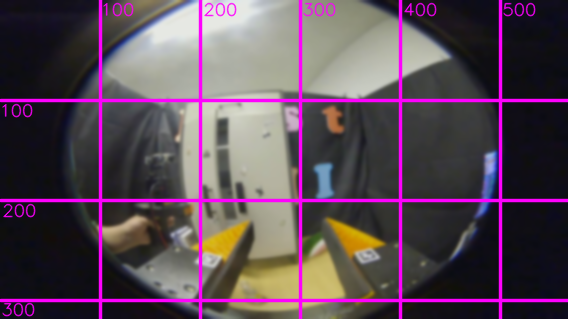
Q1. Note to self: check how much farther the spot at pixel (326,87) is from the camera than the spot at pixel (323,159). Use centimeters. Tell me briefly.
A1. It's 78.2 centimetres farther away.

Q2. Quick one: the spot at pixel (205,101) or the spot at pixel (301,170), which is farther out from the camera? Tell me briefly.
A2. Probably the spot at pixel (301,170).

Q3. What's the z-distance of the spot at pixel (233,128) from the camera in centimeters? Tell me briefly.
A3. It's roughly 61.8 centimetres from the lens.

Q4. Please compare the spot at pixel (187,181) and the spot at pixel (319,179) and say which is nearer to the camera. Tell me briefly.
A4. the spot at pixel (187,181)

